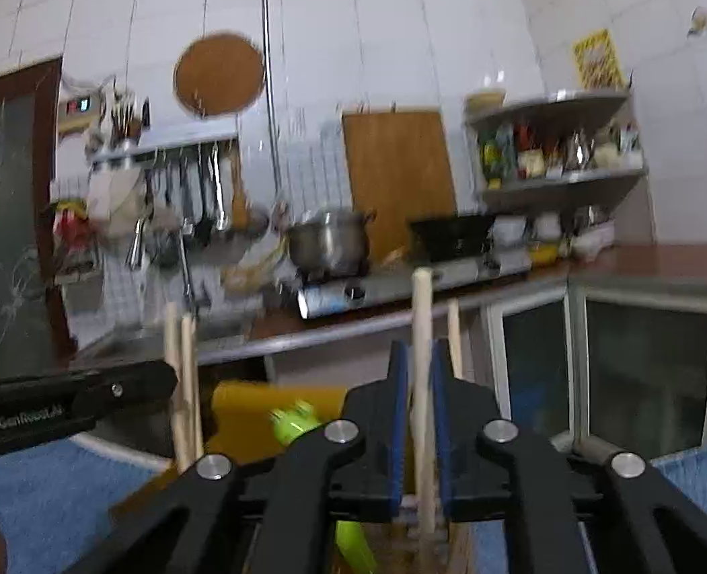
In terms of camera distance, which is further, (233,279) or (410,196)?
(410,196)

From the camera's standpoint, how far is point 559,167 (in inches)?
57.18

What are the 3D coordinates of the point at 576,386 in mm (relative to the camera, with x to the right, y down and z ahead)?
(711, 343, 1187)

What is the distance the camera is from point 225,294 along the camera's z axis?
1.435 meters

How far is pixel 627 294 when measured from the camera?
923 millimetres

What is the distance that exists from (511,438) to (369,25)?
6.023 ft

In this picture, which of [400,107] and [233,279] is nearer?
[233,279]

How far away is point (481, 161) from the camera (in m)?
1.659

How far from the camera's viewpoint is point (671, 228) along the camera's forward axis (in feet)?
4.054

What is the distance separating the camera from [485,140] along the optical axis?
1621 millimetres

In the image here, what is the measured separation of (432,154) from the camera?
5.269 feet

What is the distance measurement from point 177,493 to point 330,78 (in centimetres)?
167.4

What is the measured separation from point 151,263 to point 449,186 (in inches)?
47.35

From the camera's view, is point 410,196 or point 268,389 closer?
point 268,389

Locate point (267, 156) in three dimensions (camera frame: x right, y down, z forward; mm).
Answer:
(-330, -476, 1465)

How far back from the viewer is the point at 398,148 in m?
1.570

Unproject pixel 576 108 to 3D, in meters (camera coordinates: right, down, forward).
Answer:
(0.890, -0.717, 1.386)

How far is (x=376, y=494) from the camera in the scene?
0.071 meters

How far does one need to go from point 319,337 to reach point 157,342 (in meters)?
0.518

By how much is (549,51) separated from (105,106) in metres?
2.026

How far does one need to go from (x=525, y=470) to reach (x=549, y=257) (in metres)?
1.430

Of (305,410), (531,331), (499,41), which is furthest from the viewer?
(499,41)

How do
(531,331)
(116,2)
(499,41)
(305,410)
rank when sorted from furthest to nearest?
(499,41), (116,2), (531,331), (305,410)
